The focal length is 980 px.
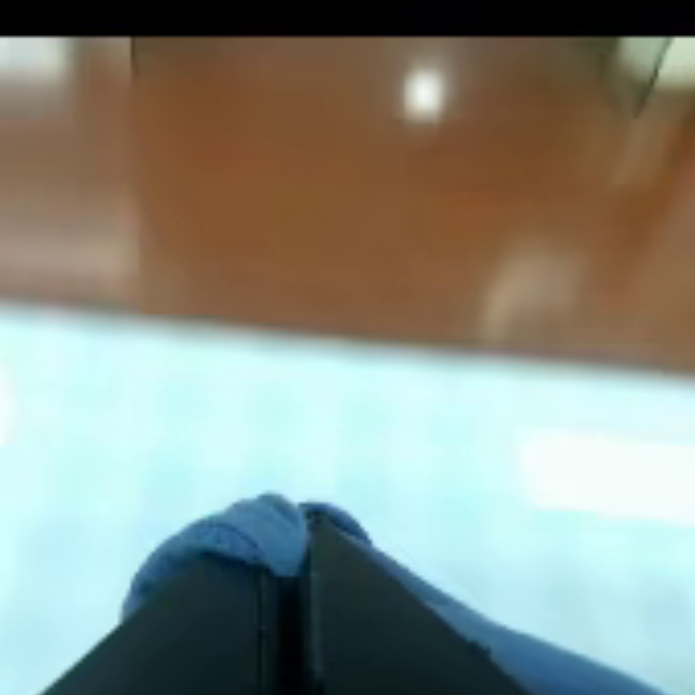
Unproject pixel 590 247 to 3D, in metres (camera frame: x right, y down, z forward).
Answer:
(0.249, -0.102, 1.025)

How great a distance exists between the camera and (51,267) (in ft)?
2.957

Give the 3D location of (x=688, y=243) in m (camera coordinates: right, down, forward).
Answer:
(0.357, -0.109, 1.053)

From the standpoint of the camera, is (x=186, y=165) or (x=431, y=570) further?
(x=186, y=165)

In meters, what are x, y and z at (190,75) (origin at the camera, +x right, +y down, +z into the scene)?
(-0.181, -0.312, 1.136)

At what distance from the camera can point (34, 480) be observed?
2.442 ft

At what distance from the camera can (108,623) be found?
2.212 ft

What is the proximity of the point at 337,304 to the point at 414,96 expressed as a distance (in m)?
0.367

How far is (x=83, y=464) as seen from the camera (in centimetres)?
76.0

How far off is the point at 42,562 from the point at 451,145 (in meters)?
0.657

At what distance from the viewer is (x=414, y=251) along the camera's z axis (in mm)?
985

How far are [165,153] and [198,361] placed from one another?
29.3 centimetres

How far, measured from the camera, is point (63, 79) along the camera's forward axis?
3.613 ft

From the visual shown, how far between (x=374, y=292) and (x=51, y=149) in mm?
375

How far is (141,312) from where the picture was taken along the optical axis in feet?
2.882

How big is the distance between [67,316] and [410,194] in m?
0.387

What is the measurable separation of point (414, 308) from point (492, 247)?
0.422 feet

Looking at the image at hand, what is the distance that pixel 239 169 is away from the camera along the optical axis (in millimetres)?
1035

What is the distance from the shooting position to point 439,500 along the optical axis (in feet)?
2.574

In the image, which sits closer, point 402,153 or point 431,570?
point 431,570

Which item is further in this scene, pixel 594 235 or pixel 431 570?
pixel 594 235
